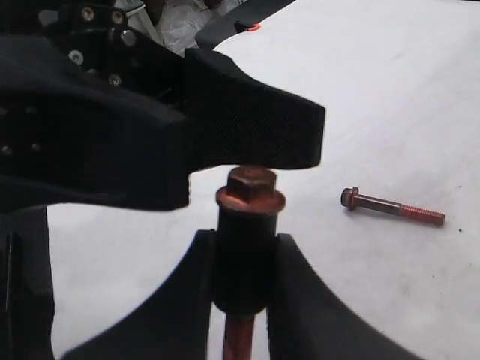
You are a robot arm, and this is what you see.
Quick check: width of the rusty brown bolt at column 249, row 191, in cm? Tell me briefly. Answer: Probably around 1.6 cm.
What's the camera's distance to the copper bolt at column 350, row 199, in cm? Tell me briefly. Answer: Approximately 28.8 cm.
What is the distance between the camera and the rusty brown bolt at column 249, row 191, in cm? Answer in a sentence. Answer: It's about 9.9 cm away.
